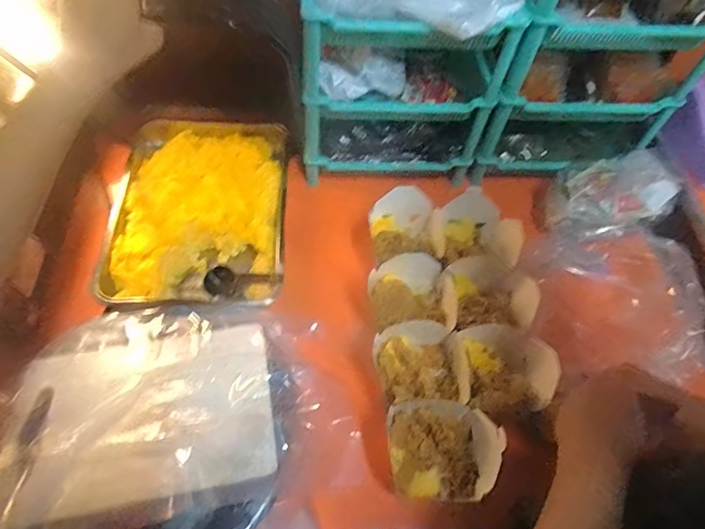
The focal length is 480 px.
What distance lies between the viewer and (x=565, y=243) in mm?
800

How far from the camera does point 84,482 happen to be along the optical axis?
50.3 centimetres

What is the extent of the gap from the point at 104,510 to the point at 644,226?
85.2 centimetres

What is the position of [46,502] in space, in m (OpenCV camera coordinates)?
(-0.316, 0.245, 0.488)

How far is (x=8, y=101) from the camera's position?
0.637 meters

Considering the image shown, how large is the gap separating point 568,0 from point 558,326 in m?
0.505

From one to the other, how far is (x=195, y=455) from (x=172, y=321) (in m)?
0.201

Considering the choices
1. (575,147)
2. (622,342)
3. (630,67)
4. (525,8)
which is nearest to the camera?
(525,8)

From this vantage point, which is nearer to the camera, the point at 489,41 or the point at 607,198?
the point at 489,41

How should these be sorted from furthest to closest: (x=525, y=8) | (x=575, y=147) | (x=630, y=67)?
1. (x=575, y=147)
2. (x=630, y=67)
3. (x=525, y=8)

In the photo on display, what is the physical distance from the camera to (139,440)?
1.748 ft

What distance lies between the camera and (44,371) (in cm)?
60.0

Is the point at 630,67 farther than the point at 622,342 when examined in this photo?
Yes

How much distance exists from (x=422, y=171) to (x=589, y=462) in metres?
0.569

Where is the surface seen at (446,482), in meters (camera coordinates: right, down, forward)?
(0.116, 0.270, 0.591)

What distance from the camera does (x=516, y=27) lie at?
639mm

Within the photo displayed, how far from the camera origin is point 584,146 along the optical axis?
0.927 metres

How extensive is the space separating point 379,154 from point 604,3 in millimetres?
410

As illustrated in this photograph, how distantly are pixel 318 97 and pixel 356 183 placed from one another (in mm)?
198

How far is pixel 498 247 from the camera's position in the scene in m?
0.788

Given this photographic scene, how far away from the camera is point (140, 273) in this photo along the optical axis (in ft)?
2.450

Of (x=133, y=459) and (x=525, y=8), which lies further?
(x=525, y=8)

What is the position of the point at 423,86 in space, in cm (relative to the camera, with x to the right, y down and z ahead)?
(12.0, -30.5, 81.8)
